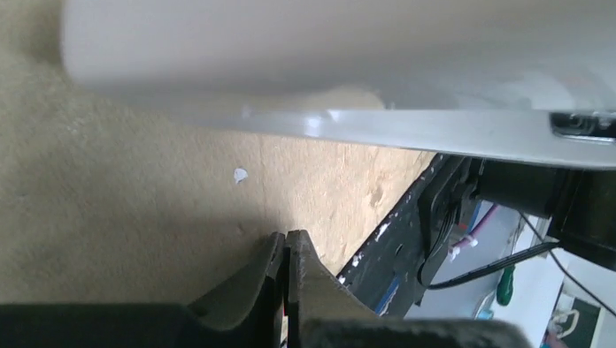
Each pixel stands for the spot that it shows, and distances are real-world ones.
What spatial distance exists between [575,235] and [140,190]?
278 millimetres

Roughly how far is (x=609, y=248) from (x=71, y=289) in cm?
29.5

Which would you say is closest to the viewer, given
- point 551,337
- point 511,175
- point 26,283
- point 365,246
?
point 26,283

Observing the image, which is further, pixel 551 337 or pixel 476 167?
pixel 551 337

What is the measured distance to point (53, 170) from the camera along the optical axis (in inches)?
3.21

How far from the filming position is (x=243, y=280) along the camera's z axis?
91 mm

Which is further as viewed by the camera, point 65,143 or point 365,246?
point 365,246

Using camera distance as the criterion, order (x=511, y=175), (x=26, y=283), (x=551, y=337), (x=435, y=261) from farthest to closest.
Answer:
(x=551, y=337) > (x=435, y=261) > (x=511, y=175) > (x=26, y=283)

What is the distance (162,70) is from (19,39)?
0.093 ft

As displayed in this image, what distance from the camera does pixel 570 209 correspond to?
26.3 centimetres

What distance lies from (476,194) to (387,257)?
123 millimetres

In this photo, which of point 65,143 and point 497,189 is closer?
point 65,143

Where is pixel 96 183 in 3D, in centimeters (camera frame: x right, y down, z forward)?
(-5.0, 0.2, 8.9)

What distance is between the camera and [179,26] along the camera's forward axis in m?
0.07

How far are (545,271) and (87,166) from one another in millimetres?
2948

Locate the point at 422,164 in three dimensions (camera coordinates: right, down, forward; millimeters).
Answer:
(77, -6, 256)

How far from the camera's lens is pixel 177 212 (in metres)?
0.11

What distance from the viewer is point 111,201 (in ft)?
0.31

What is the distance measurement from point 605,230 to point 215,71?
0.913 feet

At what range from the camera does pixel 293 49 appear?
6.1cm

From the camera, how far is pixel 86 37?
0.229 ft

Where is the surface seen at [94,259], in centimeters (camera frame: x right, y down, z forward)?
(-5.4, 2.1, 9.5)

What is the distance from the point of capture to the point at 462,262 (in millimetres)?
417
